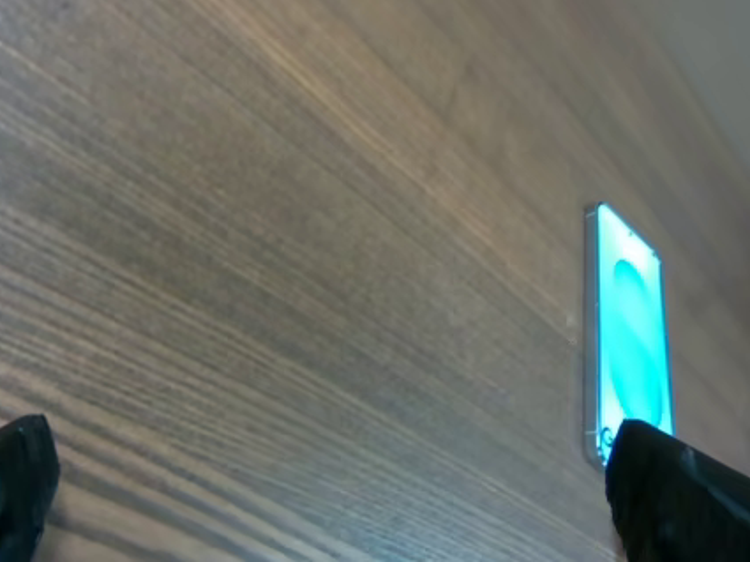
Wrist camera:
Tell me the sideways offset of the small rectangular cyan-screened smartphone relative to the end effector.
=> 13.9 centimeters to the right
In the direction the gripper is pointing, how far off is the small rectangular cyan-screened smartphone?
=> ~14.6 centimeters
